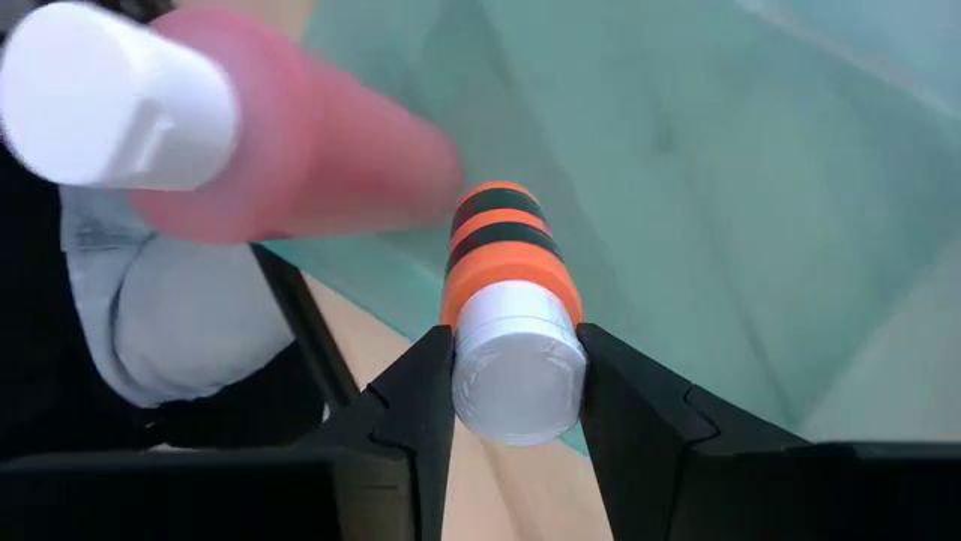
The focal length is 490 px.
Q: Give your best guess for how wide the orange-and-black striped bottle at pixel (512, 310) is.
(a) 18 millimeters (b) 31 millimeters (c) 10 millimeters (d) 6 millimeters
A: (b)
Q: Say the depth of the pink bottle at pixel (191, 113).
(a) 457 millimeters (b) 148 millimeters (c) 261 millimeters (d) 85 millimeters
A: (d)
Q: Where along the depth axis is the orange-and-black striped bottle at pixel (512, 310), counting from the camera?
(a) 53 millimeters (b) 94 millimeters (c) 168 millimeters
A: (b)
